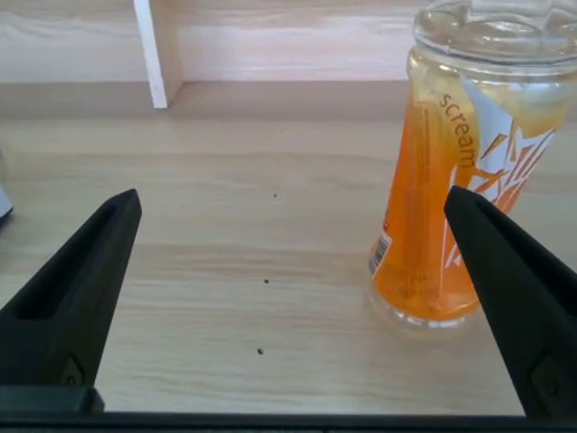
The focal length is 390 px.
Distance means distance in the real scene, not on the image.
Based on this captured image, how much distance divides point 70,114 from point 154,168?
0.686 ft

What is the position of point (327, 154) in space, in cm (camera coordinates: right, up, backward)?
(4.0, 6.6, -42.1)

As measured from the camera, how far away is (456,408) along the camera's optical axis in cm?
21.1

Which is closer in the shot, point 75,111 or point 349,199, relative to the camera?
point 349,199

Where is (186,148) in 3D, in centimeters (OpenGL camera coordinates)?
(-11.4, 7.6, -43.4)

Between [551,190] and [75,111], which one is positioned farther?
[75,111]

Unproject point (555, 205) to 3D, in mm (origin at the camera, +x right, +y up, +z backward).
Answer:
(231, 10, -354)

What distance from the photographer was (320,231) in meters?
0.324

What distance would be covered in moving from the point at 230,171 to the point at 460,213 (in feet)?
0.993

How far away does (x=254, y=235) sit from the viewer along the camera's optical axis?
319 mm

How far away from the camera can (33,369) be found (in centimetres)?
6.3

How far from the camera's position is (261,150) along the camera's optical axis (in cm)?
42.7

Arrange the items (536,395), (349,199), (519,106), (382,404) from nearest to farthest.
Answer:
(536,395)
(519,106)
(382,404)
(349,199)

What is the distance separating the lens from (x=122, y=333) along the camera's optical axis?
24.4 cm

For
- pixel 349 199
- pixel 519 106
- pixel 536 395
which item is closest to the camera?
pixel 536 395

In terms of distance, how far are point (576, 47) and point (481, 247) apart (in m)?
0.082

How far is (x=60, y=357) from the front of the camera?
0.070 meters

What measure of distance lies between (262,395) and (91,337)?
15.2cm

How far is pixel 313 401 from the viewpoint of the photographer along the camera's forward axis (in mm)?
212

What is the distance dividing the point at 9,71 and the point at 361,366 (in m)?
0.689

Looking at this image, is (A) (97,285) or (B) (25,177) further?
(B) (25,177)

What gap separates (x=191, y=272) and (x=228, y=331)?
0.060 metres

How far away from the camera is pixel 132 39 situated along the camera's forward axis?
0.559m
